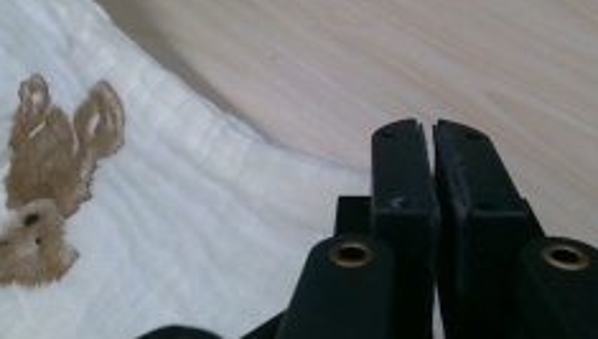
### Give the depth of the spot at pixel 85,261 relative to the camera.
Its depth is about 193 millimetres.

### Relative to the camera, is the spot at pixel 589,322 nearer than the spot at pixel 253,19?
Yes

### checking depth order, the spot at pixel 54,144 or the spot at pixel 410,289 nearer the camera?
Should be the spot at pixel 410,289.

### What distance is the spot at pixel 459,248 from the camera at?
Roughly 72 millimetres.

